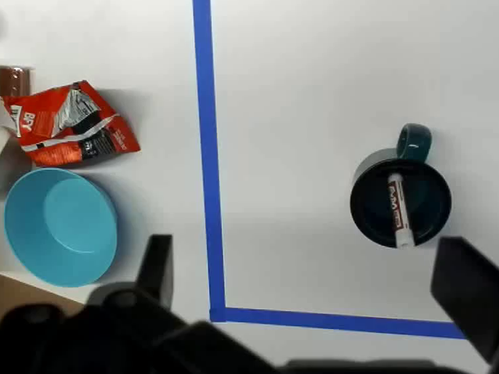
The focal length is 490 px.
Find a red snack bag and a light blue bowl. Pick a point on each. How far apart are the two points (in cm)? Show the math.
Red snack bag: at (71, 127), depth ≈ 64.3 cm
Light blue bowl: at (60, 208), depth ≈ 75.2 cm
Offset across the image ≈ 11.9 cm
Depth offset = 75.2 − 64.3 = 10.9 cm
Distance = √(offset across the image² + depth offset²) = √(11.9² + 10.9²) = 16.1 cm
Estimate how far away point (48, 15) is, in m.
0.671
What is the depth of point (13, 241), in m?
0.729
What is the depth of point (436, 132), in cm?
58.5
